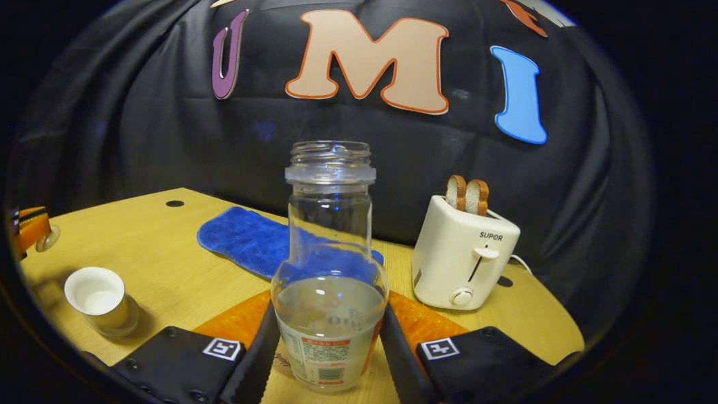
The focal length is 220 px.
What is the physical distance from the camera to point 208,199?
59.6 cm

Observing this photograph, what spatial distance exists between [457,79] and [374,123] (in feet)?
0.794

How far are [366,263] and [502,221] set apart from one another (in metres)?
0.269

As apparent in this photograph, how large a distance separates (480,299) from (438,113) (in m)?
0.421

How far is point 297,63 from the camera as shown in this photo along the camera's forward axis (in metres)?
0.426

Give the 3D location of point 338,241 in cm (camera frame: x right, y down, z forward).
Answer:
(-0.9, 2.0, 9.6)

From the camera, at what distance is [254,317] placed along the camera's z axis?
92 millimetres

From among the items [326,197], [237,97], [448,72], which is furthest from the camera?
[237,97]

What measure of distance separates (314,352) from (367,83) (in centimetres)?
51.9

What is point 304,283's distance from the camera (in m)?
0.093

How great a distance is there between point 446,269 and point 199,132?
0.767m

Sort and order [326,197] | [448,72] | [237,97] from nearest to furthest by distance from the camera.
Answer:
[326,197] < [448,72] < [237,97]

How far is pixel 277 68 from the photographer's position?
436mm

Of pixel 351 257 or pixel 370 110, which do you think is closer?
pixel 351 257

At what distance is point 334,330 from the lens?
87 millimetres

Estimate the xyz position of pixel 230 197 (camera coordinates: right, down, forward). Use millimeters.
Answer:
(-394, -13, 582)

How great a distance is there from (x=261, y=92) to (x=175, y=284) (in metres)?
0.536

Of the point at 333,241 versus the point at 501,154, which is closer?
the point at 333,241

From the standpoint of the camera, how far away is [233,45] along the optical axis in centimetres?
38.3

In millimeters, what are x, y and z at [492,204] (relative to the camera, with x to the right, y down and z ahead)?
(329, 7, 461)

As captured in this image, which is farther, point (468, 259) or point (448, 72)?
point (448, 72)

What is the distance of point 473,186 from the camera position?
0.365m

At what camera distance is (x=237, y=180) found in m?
0.556
